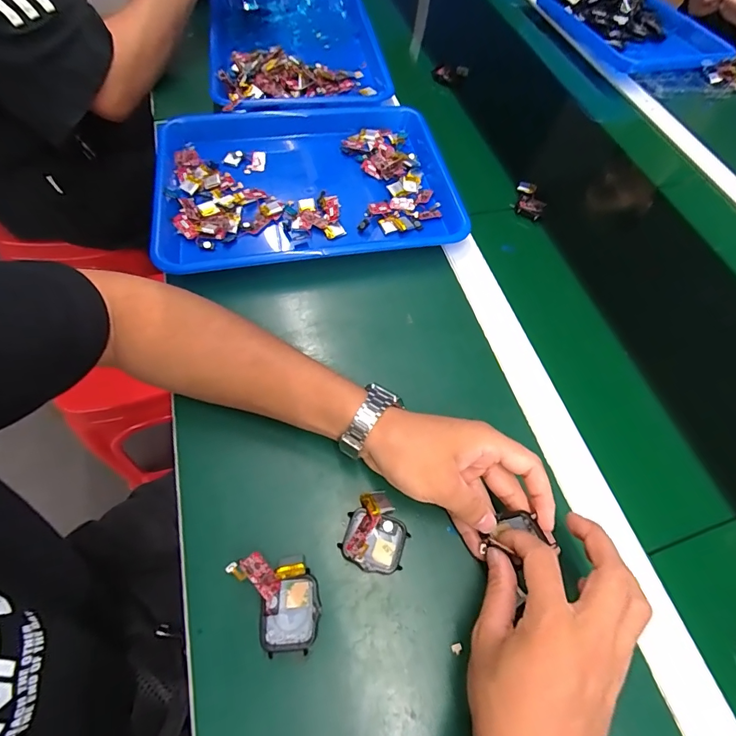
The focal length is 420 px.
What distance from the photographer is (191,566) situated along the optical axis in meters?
0.309

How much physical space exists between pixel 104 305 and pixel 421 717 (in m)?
0.356

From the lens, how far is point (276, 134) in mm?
524

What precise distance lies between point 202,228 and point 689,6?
0.947m

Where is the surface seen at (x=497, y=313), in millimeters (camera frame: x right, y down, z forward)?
(150, -65, 475)

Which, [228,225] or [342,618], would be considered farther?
[228,225]

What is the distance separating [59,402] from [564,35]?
103.6 centimetres

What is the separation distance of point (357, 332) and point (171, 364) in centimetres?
16.7

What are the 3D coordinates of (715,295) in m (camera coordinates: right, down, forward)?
(0.852, -0.181, 0.985)

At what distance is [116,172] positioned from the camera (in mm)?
673

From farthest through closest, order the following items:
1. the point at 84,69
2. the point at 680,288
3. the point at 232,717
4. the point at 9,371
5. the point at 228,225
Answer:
the point at 680,288
the point at 84,69
the point at 228,225
the point at 232,717
the point at 9,371

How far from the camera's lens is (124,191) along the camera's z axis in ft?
2.247

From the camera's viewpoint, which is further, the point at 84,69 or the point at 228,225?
the point at 84,69

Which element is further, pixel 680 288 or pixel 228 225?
pixel 680 288

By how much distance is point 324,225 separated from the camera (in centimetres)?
45.4

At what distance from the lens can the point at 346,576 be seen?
0.319 meters

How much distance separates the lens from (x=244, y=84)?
53.8cm

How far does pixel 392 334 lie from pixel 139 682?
13.79 inches

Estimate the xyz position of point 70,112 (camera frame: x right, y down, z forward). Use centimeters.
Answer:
(-36.9, -32.0, 50.7)

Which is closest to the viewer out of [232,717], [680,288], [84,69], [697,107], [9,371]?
[9,371]

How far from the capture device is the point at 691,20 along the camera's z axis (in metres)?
0.686

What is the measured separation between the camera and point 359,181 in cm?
49.3

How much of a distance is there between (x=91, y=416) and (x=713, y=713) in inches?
31.67
